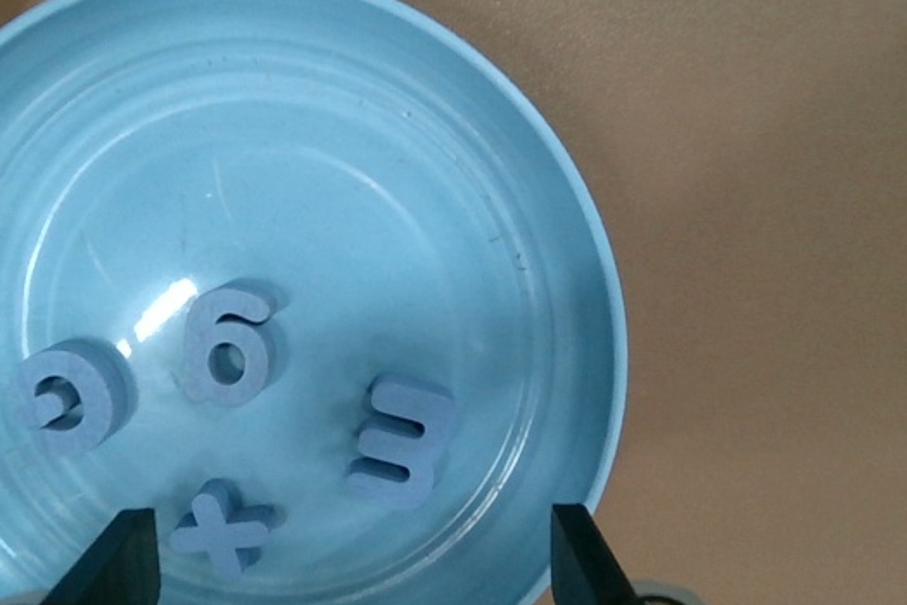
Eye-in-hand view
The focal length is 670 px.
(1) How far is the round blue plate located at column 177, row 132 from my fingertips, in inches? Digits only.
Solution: 4.4
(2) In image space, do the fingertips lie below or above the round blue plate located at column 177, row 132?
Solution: below
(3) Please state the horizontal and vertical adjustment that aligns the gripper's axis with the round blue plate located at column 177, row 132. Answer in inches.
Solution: left 1.9; up 3.8
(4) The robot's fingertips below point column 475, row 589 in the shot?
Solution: no
